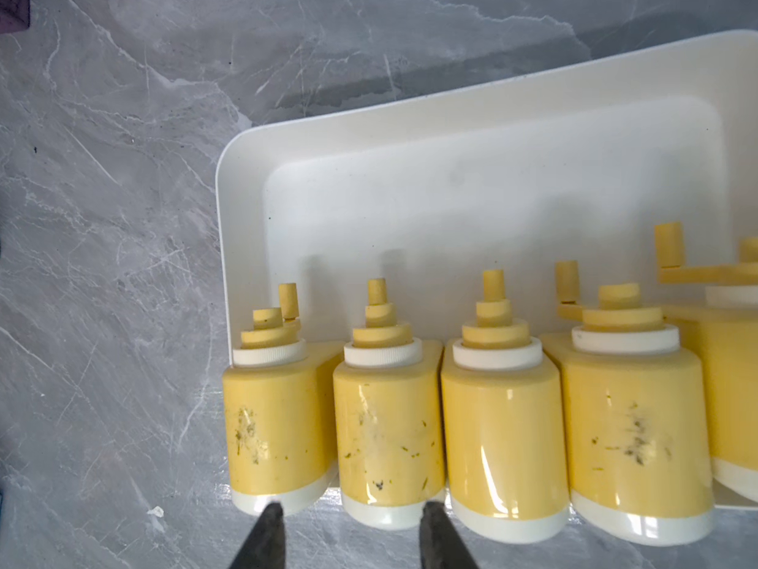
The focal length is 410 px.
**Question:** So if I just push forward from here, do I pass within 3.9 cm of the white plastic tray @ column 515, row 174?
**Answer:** No

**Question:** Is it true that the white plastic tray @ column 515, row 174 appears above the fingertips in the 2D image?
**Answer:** Yes

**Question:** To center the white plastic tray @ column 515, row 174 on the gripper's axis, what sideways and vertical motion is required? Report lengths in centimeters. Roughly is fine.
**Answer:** Right by 9 cm, then up by 4 cm

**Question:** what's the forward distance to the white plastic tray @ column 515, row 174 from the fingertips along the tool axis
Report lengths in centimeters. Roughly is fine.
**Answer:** 17 cm

